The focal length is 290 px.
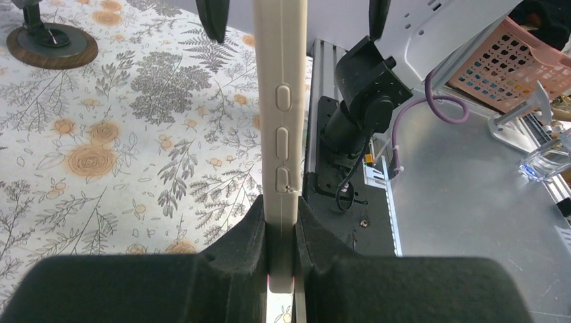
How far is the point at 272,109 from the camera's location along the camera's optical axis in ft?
0.264

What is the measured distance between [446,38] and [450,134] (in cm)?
34.2

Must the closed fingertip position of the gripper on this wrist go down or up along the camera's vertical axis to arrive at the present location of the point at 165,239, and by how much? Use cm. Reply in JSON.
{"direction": "down", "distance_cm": 5.3}

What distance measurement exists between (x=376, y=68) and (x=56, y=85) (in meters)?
0.374

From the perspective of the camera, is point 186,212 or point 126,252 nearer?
point 126,252

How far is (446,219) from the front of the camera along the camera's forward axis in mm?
423

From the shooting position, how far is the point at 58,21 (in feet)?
1.341

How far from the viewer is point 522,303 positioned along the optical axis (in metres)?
0.031

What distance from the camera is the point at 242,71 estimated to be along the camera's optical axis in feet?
1.575

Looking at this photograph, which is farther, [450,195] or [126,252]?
[450,195]

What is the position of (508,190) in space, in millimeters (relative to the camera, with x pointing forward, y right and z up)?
(528, 408, -47)

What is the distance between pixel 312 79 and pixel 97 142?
0.365 m

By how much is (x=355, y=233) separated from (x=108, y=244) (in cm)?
26.0

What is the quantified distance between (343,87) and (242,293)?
32.9 cm

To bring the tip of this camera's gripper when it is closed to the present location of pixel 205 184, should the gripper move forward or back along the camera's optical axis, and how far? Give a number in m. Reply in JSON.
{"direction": "forward", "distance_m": 0.179}

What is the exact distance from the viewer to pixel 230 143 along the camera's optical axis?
37.8cm

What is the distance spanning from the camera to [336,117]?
0.395m

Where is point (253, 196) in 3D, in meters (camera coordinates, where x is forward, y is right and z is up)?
(0.341, -0.039, -0.037)

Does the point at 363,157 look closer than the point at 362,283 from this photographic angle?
No

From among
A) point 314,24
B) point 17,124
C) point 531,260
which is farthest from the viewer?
point 314,24

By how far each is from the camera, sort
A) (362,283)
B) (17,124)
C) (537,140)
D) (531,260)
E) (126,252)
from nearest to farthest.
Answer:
(362,283)
(126,252)
(17,124)
(531,260)
(537,140)

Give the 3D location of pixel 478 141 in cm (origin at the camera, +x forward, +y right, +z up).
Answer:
(60.3, 40.2, 4.8)

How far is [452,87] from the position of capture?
28.57 inches

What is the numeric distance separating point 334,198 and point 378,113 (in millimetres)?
119

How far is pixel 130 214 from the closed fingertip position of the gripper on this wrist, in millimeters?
203

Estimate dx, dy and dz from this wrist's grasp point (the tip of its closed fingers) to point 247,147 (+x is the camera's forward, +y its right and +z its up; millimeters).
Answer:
(234, -50, 42)

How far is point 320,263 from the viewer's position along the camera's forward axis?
6.9cm
